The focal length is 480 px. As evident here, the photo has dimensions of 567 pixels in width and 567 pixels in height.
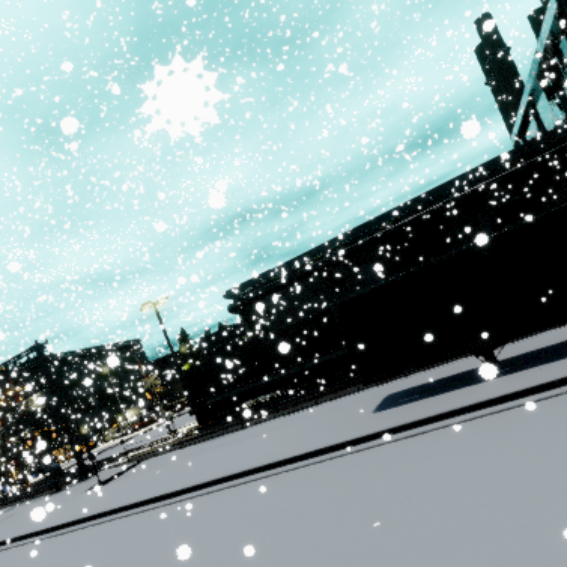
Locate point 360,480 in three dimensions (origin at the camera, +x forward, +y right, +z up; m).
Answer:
(9.82, 1.55, -4.14)

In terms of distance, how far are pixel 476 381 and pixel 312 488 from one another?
6.43 metres

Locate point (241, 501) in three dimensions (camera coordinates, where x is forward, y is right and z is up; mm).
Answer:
(11265, -1055, -5437)

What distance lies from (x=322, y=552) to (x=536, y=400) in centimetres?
658

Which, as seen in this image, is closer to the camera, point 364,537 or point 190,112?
point 190,112

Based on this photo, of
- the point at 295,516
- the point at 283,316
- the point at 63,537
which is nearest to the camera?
the point at 295,516

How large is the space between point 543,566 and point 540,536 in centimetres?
65

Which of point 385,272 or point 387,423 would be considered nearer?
point 387,423

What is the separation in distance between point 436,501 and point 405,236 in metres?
37.6

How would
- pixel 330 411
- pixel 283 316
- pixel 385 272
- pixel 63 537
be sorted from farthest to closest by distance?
pixel 283 316
pixel 385 272
pixel 330 411
pixel 63 537

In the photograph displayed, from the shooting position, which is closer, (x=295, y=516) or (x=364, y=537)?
(x=364, y=537)

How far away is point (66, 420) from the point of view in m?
27.1

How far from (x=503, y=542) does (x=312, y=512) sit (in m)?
3.95

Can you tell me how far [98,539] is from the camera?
40.6 feet

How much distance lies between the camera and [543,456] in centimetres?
800

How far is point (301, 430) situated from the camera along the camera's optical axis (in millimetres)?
16524

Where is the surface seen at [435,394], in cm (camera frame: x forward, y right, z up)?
(1452, 434, -338)

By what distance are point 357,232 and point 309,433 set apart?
101 ft

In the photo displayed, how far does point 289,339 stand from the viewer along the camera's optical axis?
28522 millimetres

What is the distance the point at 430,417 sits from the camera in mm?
12097

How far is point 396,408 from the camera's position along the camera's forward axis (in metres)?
14.6

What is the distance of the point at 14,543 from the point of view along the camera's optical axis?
51.4 feet

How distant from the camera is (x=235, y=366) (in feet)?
97.7
